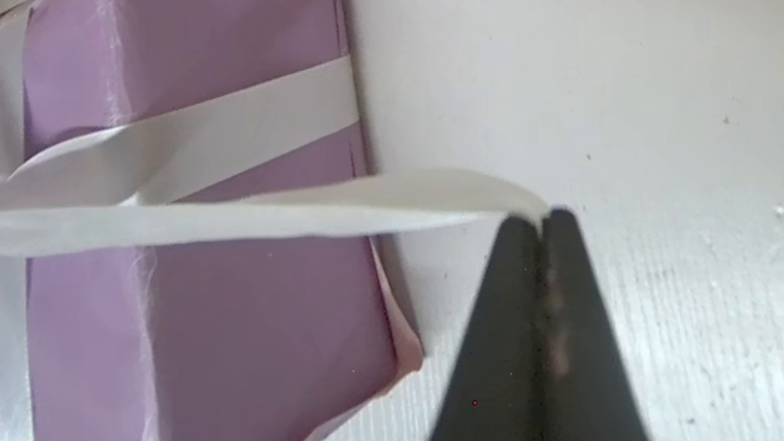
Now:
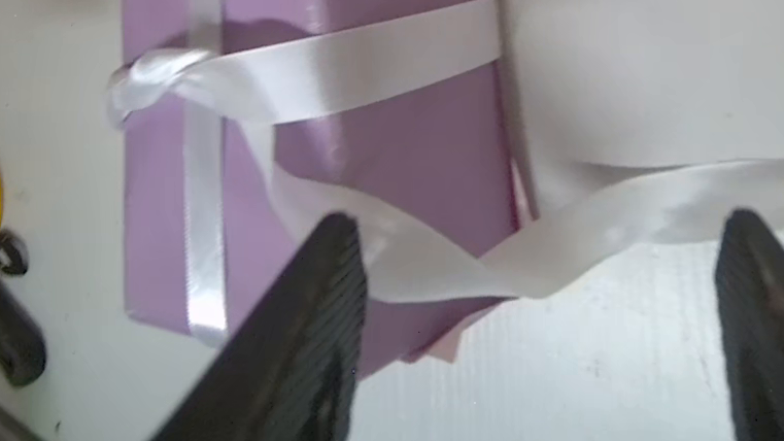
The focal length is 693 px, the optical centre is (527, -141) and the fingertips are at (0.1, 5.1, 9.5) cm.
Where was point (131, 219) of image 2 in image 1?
out of view
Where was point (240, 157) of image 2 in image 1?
[44, 276]
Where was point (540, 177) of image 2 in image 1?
[405, 248]
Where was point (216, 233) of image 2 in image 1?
[24, 372]
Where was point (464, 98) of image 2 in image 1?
[314, 172]
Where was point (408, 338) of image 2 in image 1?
out of view
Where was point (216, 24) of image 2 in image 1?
[20, 125]
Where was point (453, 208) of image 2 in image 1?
[301, 299]
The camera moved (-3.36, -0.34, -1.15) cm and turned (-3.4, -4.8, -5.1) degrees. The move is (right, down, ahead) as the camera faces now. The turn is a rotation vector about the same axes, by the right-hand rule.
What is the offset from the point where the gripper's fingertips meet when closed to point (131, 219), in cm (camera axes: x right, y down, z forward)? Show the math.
Match in image 1: out of view, so can't triangulate
Depth by eye ≈ 25.1 cm
Right of the camera ≈ -14.4 cm
Down from the camera ≈ 12.2 cm
From the fingertips = (right, down, depth) - fingertips = (-14.4, 12.2, 25.1) - (0.1, 5.1, 9.5) = (-14.5, 7.1, 15.6) cm
Is that point where the fingertips would close? no
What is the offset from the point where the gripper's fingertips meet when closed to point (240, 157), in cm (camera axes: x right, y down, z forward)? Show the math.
Match in image 1: (44, 276)
Lens distortion: small
Corrected for the turn = (44, 276) rotated by (3.4, 4.8, 5.1) degrees = (109, 164)
Shift in x = 109 - 240 = -131 px
Pixels from centre = 109 - 527 = -418 px
Depth = (focal length × move right - pixels from centre × move ahead) / shift = (693 × (-3.36) - (-418) × (-1.15)) / (-131) = (-2328.48 - 480.7) / (-131) = -2809.18 / (-131) = 21.4 cm
Right of the camera ≈ -9.0 cm
Down from the camera ≈ 8.6 cm
From the fingertips = (right, down, depth) - fingertips = (-9.0, 8.6, 21.4) - (0.1, 5.1, 9.5) = (-9.1, 3.5, 11.9) cm
Is that point where the fingertips would close? no
